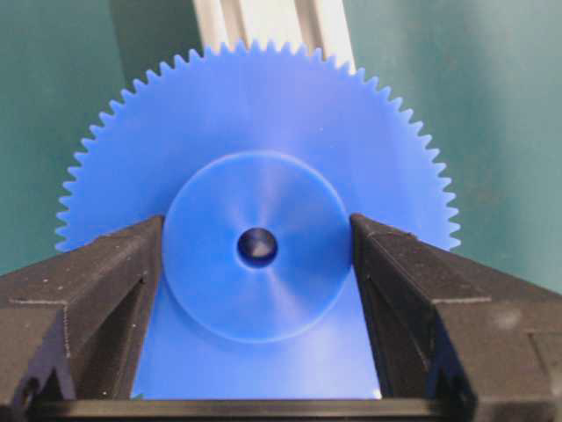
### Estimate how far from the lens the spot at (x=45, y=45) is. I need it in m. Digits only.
0.225

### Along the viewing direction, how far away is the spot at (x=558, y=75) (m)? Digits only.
0.202

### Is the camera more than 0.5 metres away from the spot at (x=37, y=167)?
no

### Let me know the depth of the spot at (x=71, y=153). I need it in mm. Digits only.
234

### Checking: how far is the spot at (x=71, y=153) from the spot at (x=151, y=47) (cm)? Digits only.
5.6

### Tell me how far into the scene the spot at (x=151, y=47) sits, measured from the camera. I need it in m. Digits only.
0.220

